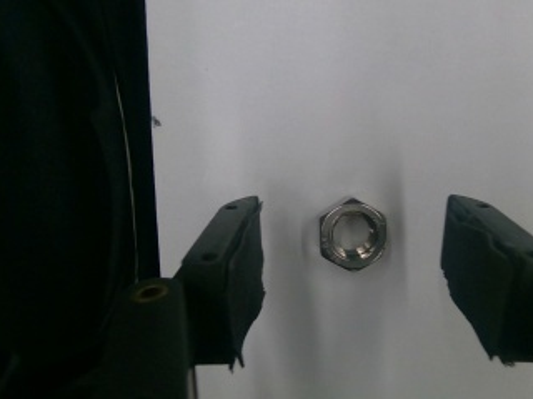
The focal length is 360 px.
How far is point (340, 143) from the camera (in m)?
0.122
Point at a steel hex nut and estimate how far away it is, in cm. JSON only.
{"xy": [353, 258], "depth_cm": 11.8}
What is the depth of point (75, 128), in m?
0.129
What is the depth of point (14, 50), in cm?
12.7
